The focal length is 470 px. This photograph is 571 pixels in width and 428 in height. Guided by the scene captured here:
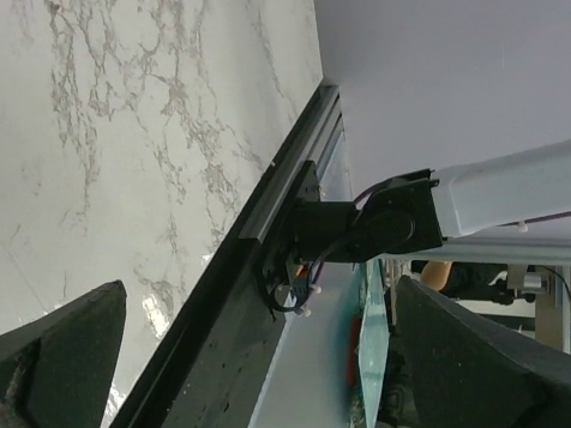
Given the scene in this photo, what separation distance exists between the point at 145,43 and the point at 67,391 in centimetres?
20.9

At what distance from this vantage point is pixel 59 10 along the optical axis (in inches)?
7.86

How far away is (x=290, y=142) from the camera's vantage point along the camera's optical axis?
53.4 centimetres

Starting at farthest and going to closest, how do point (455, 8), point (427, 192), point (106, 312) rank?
point (455, 8), point (427, 192), point (106, 312)

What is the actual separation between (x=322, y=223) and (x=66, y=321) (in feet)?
1.20

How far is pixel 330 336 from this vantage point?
0.68 meters

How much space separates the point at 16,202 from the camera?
0.586 feet

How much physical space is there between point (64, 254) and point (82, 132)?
0.185 ft

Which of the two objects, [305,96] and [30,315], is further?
[305,96]

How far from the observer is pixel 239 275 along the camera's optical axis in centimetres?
37.6

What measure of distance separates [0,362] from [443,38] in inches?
26.34

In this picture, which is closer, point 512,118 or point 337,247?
point 337,247

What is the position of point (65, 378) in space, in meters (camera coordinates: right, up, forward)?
(-0.049, -0.037, 0.101)

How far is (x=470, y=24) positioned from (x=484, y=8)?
0.074 feet

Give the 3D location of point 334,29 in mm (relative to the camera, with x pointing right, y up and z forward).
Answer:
(67, 256, 665)

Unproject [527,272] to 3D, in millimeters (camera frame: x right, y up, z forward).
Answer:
(503, -123, 993)

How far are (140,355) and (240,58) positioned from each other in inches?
9.57

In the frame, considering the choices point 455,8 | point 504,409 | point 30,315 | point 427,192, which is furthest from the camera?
point 455,8

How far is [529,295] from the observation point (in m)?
1.03

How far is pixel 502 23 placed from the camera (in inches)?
24.07

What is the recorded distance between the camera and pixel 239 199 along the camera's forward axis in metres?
0.38

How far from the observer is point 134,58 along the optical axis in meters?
0.25

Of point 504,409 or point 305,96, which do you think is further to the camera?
point 305,96
